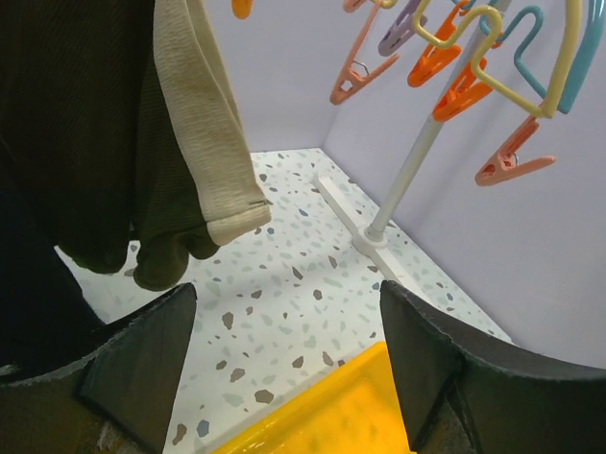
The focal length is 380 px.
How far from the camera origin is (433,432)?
9.2 cm

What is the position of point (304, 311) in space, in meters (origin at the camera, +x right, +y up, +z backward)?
(0.003, -0.116, -0.512)

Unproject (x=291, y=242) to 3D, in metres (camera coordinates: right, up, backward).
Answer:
(-0.018, -0.025, -0.608)

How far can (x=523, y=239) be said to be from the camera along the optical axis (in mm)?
579

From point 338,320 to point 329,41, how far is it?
1.649 ft

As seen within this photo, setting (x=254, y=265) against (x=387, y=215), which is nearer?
(x=254, y=265)

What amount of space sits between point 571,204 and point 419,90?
315 mm

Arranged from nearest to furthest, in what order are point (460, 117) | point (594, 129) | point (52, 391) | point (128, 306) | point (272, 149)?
point (52, 391) → point (128, 306) → point (594, 129) → point (460, 117) → point (272, 149)

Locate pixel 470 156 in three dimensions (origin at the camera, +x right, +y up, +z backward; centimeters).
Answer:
(28.1, 11.8, -62.2)

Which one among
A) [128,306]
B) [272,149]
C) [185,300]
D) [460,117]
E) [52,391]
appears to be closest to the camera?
[52,391]

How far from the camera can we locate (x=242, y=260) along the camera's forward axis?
1.779 ft

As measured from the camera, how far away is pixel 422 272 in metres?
0.667

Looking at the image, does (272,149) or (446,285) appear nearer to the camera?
(446,285)

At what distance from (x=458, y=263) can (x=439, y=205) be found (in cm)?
11.0

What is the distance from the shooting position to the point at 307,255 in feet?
1.957

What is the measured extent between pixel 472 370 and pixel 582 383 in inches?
1.17

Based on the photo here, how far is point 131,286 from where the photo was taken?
45.1 centimetres

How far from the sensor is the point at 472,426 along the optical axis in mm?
70

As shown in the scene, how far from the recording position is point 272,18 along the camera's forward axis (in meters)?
0.596

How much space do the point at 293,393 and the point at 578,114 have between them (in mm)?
520

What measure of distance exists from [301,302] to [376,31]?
0.541m

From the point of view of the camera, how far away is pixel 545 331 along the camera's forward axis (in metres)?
0.577
